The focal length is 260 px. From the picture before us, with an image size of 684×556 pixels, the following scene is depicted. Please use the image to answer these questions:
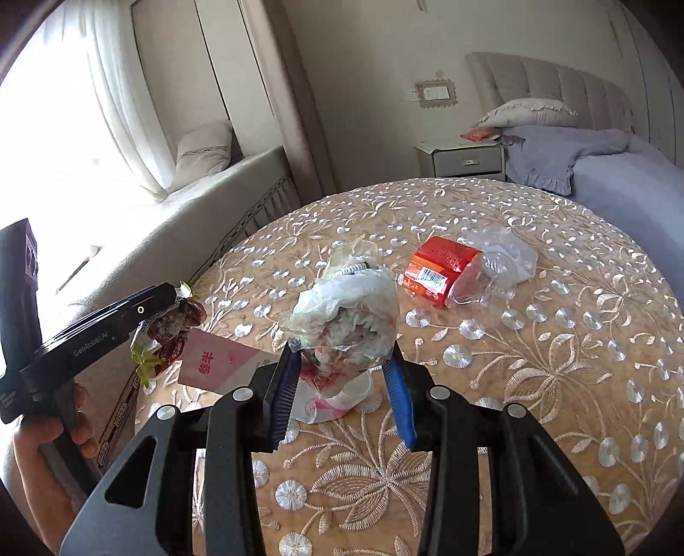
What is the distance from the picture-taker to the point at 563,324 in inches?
6.95

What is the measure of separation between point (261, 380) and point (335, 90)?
5.669 ft

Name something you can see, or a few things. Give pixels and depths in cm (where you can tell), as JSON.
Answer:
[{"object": "pink-white sachet", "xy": [222, 364]}, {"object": "red-orange packet", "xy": [440, 272], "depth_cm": 22.7}, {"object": "table", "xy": [535, 364], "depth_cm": 16.3}, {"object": "white lid", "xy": [342, 396]}]

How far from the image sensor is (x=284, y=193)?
3.412ft

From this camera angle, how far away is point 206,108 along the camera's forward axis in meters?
1.091

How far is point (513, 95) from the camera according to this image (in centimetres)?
110.3

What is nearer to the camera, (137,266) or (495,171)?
(137,266)

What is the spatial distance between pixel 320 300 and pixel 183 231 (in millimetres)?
502

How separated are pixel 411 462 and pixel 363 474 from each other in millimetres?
33

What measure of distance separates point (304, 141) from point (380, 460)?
114.8 centimetres

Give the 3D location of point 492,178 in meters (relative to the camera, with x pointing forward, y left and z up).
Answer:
(1.276, -0.881, 0.597)

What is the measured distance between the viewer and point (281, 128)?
3.227 feet

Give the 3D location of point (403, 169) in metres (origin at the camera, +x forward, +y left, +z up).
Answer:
(1.631, -0.417, 0.747)

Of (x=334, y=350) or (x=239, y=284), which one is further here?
(x=239, y=284)

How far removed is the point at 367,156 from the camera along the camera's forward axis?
1585 mm

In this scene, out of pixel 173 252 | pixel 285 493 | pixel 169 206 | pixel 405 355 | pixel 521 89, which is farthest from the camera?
pixel 521 89

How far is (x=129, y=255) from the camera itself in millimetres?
332

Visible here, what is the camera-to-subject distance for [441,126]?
56.31 inches
